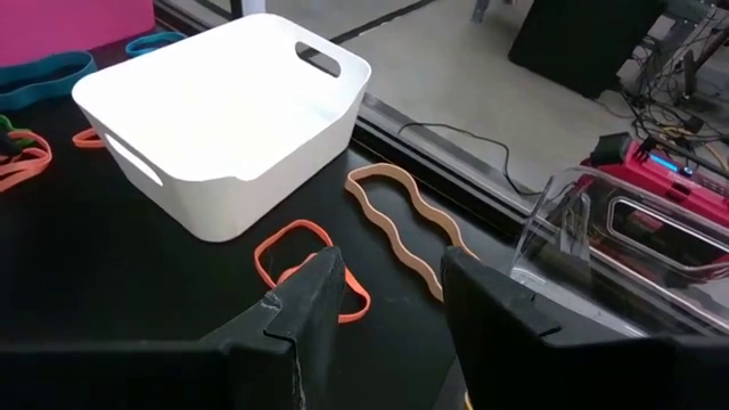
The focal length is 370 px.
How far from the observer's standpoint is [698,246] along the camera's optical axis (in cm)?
23.2

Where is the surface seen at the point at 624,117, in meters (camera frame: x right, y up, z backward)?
(1.530, 0.497, -2.142)

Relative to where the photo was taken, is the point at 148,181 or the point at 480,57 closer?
the point at 148,181

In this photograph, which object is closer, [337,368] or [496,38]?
[337,368]

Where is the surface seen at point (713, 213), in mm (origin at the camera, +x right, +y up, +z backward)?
(1080, -33, -1129)

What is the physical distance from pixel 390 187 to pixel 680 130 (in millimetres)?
2576

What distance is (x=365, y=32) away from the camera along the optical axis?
7.596 feet

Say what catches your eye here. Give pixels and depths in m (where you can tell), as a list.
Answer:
- orange band (303, 256)
- white basket (228, 103): 0.352 m
- tan wavy band (406, 228)

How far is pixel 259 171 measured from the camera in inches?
10.05

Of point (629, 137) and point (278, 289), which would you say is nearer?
point (278, 289)

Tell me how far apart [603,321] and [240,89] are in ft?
1.221

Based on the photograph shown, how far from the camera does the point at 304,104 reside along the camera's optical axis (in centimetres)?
37.1

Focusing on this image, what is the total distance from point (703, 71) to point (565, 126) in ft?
4.150

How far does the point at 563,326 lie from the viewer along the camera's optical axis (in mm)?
62

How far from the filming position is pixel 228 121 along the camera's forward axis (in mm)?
352

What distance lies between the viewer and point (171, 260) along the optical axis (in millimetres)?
268

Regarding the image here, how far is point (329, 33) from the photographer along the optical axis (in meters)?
2.238

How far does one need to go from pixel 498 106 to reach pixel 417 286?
76.92 inches
